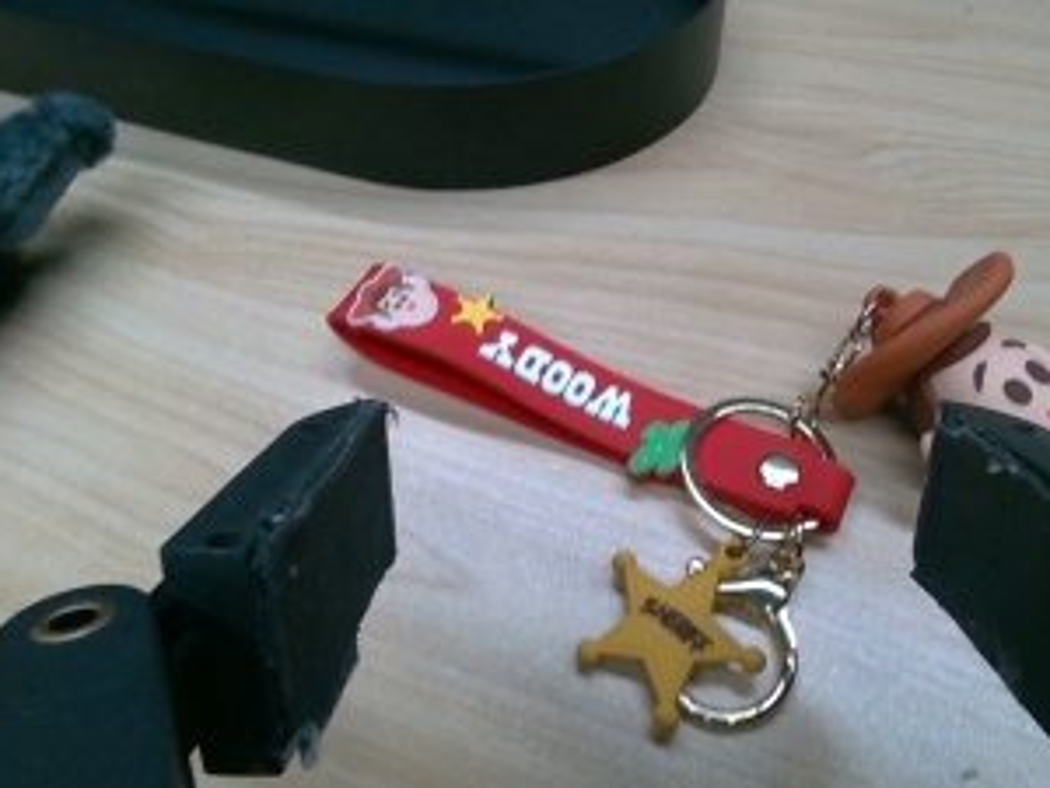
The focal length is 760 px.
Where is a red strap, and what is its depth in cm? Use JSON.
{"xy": [428, 330], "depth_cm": 15.3}
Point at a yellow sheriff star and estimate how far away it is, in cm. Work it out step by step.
Pixel: (670, 635)
Opposite edges: (578, 650), (731, 636)
Size in the image = sqrt((731 - 578)^2 + (650 - 636)^2) = 154 px
Real size: about 2.5 cm
Distance from the camera = focal length * real size / size in the image = 760 * 2.5 / 154 = 12.3 cm
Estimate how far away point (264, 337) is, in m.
0.17
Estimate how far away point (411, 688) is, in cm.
12.3
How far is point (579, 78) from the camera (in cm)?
18.3
